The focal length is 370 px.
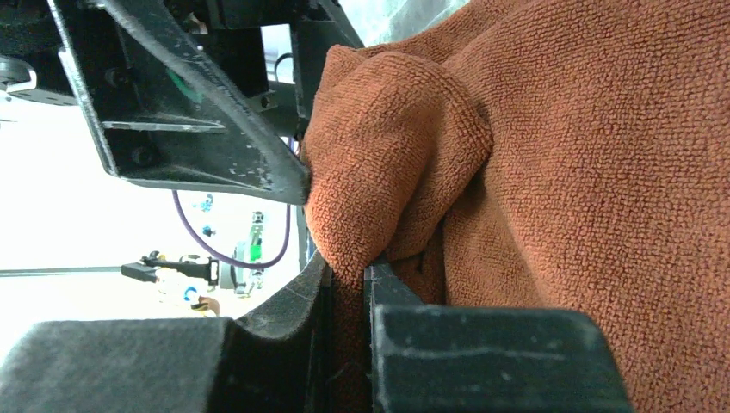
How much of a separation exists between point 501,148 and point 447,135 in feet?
0.058

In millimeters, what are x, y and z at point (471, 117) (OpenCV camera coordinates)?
(32, -28, 120)

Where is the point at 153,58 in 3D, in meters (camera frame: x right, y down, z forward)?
(-0.076, -0.051, 0.129)

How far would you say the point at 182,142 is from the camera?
0.143m

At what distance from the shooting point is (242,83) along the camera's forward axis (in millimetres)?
208

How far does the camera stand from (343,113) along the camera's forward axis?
0.127 metres

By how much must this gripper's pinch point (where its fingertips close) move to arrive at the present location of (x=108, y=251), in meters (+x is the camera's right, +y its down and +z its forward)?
(-1.424, 0.235, 1.856)

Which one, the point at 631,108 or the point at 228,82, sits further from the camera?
the point at 228,82

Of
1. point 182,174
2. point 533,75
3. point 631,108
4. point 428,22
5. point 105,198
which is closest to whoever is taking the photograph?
point 631,108

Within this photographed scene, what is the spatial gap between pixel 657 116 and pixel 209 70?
0.419 ft

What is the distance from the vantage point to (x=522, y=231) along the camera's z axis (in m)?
0.109

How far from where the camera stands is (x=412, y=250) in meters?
0.135

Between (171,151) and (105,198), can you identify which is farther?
(105,198)

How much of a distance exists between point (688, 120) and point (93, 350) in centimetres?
11.0

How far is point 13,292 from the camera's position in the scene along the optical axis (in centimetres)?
174.5

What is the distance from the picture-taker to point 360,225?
0.118m

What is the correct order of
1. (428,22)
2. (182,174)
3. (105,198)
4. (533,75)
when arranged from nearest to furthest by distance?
(533,75), (182,174), (428,22), (105,198)

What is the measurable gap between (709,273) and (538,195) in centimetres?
4.0

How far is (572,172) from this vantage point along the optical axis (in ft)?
0.321

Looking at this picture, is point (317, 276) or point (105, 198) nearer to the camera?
point (317, 276)

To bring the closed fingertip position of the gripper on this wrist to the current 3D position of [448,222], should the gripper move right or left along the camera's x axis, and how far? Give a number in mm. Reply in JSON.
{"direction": "right", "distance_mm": 36}

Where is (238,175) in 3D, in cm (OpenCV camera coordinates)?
(-4.8, -1.1, 13.5)

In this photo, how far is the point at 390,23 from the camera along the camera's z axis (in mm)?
249

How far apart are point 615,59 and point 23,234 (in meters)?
2.571

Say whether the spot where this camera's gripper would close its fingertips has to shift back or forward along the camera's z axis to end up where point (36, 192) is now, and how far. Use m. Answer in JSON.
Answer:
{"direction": "forward", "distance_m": 1.757}

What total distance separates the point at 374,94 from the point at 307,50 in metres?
0.102

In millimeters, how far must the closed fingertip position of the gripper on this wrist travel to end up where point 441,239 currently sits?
34
